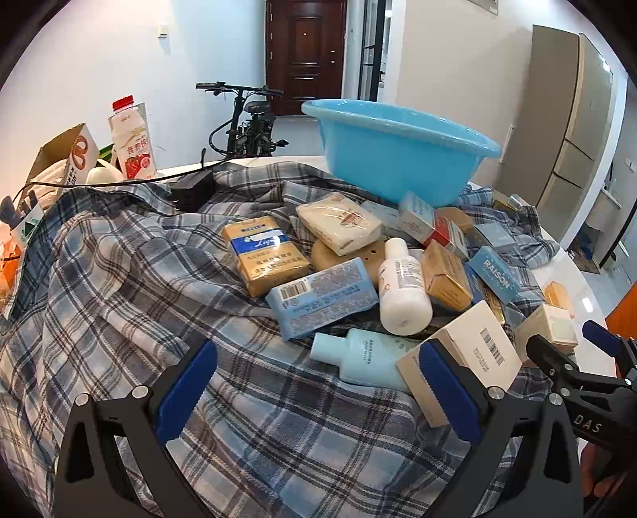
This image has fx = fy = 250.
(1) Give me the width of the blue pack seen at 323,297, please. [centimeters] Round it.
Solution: 4 centimeters.
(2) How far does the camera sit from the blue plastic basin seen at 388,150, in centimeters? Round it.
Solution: 23 centimeters.
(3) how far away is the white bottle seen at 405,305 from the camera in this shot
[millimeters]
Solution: 159 millimeters.
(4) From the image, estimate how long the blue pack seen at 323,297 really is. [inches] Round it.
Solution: 3 inches.
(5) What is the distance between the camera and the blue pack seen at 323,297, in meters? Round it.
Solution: 0.18 meters.
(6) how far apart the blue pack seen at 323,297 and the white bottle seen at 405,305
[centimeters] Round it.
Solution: 6 centimeters.
